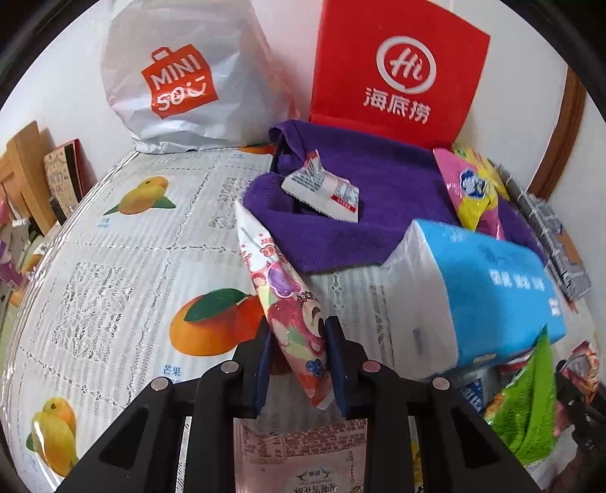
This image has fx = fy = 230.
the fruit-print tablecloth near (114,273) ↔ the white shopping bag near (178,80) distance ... 0.225 m
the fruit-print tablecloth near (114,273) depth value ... 0.137 m
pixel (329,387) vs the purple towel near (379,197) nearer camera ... Pixel (329,387)
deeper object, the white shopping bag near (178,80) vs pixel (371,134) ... Pixel (371,134)
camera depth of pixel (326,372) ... 0.095 m
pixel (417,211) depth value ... 0.221 m
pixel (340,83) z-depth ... 0.226 m
